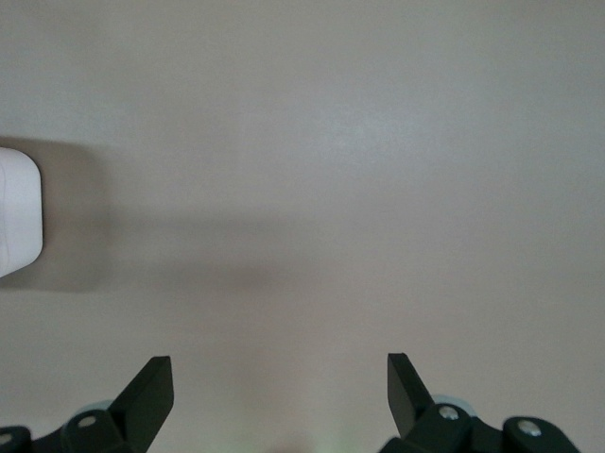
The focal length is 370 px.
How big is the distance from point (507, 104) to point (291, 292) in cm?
46.7

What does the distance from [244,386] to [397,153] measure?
49.2 cm

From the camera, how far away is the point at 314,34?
56.4 centimetres

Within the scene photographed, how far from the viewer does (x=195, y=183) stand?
0.604 m

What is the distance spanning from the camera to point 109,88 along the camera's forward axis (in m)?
0.579

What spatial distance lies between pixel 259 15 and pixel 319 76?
13.1 cm

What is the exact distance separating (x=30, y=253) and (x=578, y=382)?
3.178 ft

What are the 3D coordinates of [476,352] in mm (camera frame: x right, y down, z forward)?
(308, 223, 651)

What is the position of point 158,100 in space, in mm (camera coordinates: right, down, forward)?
(-234, -204, 582)

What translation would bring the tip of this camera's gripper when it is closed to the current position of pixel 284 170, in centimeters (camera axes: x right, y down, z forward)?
(-2.3, -15.4, 43.5)

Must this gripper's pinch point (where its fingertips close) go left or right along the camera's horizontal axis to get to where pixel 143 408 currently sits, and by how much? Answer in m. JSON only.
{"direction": "left", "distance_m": 0.044}

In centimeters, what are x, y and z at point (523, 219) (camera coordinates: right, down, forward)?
(36.7, -1.4, 61.0)

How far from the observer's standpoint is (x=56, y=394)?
0.670 m

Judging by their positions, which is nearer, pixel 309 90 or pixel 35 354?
pixel 309 90

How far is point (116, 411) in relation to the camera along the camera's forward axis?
114 mm

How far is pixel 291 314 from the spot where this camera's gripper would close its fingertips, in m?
0.486

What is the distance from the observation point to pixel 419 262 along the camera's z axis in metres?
0.623

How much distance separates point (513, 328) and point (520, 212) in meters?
0.208

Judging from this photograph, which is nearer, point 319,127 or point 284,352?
point 319,127

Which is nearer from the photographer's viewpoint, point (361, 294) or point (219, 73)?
point (219, 73)

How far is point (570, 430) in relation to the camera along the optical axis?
26.57 inches

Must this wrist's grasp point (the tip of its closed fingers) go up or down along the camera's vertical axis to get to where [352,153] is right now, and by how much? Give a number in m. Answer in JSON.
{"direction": "up", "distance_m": 0.181}

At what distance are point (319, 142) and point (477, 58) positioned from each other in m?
0.280

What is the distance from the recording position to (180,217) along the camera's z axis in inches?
24.15

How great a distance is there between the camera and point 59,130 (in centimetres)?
59.0
